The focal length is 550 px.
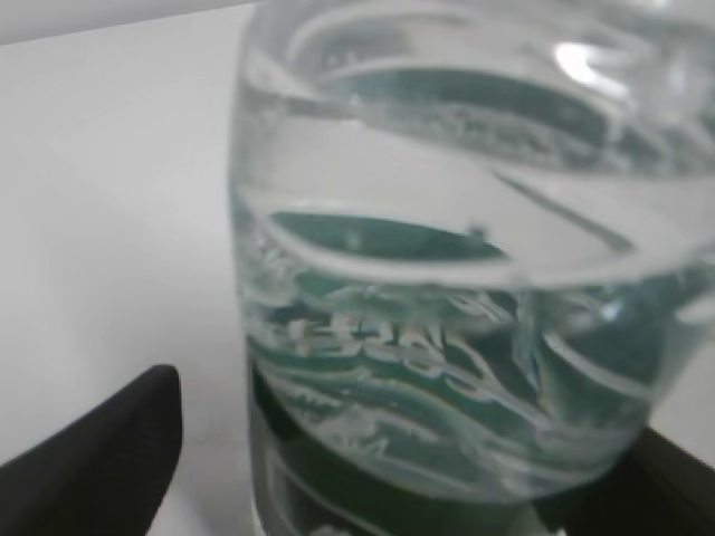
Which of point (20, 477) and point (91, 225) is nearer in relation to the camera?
point (20, 477)

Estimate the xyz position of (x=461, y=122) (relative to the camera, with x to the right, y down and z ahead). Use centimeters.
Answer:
(5.3, -6.5, 28.1)

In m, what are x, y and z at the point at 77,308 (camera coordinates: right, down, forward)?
(-0.088, 0.019, 0.175)

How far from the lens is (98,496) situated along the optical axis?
0.275 feet

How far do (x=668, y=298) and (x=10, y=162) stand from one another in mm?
268

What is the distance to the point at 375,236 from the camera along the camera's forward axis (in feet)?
0.703

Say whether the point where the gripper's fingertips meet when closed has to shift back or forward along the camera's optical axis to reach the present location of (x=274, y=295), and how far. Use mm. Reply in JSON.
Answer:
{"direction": "forward", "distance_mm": 68}

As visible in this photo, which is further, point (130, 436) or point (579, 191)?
point (579, 191)

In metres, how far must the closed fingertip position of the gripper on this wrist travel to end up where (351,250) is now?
0.093

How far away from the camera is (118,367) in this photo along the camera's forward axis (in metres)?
0.160

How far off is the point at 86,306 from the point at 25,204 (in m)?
0.065

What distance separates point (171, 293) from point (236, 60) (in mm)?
196

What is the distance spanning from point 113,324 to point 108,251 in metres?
0.036

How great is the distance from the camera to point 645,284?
0.681ft

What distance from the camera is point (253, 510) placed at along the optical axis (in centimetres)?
13.2

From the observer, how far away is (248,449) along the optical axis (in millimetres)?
144

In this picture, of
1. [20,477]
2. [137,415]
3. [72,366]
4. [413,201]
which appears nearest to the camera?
[20,477]

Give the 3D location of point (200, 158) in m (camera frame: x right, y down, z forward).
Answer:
(-0.071, -0.042, 0.249)

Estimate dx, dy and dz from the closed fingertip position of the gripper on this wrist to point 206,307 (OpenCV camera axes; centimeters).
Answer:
(-5.2, -1.6, 6.0)

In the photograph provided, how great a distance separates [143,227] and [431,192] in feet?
0.388

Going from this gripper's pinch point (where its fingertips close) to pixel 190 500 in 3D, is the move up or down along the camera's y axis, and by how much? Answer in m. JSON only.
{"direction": "down", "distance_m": 0.025}

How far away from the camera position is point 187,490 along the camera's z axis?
134 millimetres

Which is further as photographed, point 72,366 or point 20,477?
point 72,366

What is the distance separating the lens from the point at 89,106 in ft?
0.907

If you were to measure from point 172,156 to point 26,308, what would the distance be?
3.87 inches

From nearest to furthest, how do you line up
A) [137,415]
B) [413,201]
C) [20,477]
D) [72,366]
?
[20,477]
[137,415]
[72,366]
[413,201]

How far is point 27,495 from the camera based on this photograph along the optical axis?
71mm
